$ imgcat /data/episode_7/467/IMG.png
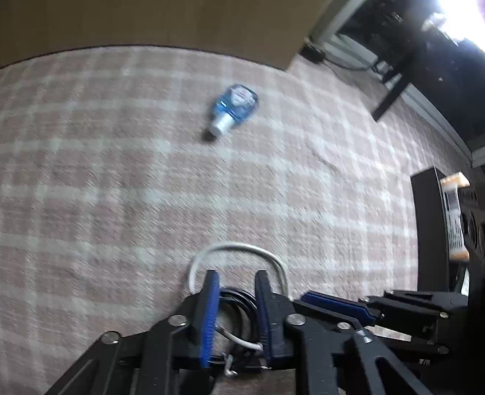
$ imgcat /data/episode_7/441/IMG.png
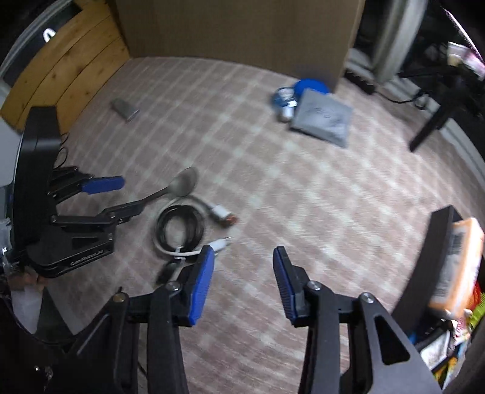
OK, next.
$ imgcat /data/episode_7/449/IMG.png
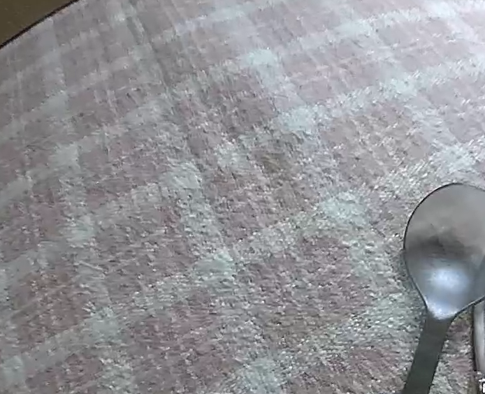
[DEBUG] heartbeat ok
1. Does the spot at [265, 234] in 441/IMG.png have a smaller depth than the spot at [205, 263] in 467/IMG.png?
Nope
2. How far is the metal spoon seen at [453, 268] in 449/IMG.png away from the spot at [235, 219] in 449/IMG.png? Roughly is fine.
6 cm
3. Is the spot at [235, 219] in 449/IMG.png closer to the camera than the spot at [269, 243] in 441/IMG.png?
Yep
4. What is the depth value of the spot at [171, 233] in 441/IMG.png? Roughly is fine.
18 cm
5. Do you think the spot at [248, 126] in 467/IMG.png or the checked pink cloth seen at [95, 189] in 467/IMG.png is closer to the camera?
The checked pink cloth seen at [95, 189] in 467/IMG.png
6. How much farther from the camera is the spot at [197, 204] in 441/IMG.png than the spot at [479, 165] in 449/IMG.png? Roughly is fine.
7 cm
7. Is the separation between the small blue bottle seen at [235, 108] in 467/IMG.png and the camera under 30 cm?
Yep
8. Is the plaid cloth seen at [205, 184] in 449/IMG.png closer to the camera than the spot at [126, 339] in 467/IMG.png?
Nope
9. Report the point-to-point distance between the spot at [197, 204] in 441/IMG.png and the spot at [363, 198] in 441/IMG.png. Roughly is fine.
17 cm
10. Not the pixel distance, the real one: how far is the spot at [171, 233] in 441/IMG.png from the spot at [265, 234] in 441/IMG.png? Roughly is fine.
9 cm
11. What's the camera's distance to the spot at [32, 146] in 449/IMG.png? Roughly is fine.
15 cm
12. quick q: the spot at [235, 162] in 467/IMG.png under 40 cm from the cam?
Yep
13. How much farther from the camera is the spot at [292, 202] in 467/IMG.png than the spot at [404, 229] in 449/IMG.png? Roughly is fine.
6 cm
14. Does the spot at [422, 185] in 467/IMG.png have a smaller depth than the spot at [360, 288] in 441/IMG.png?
Nope
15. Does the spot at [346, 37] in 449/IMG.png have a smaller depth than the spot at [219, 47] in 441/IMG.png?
Yep
